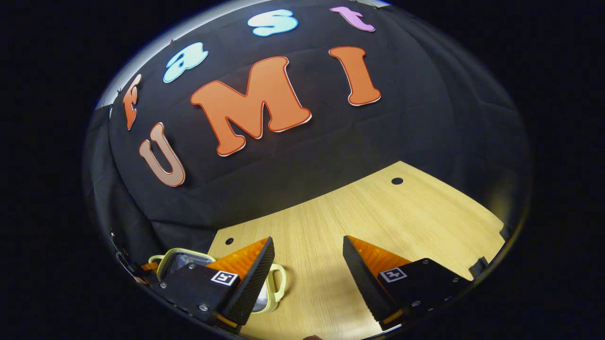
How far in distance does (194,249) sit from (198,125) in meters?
0.765

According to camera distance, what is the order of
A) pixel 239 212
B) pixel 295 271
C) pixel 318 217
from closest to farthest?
pixel 295 271 → pixel 318 217 → pixel 239 212

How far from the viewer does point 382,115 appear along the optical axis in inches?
20.49

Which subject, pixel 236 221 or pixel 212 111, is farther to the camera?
pixel 236 221

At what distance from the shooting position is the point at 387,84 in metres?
0.449

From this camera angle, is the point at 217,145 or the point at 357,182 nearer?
the point at 217,145

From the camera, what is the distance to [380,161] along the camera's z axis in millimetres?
646

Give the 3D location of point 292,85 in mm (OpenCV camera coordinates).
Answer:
(-37, -330, 415)

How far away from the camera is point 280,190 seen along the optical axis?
2.059 feet

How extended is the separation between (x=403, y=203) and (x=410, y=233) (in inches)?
5.99

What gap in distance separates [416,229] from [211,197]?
31.41 inches

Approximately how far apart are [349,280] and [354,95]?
2.219 feet

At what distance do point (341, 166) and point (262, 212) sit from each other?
1.410 feet

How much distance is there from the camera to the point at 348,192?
0.650 metres

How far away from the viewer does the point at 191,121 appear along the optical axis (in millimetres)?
401

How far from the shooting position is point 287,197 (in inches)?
25.82

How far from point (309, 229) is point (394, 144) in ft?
1.868

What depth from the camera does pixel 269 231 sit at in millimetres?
597

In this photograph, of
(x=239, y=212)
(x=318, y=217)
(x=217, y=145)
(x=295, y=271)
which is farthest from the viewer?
(x=239, y=212)

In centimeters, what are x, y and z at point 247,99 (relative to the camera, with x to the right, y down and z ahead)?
(-18.2, -27.4, 41.1)

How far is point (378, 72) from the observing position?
41.8 centimetres

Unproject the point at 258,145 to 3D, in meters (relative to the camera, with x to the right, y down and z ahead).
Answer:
(-0.158, -0.115, 0.505)
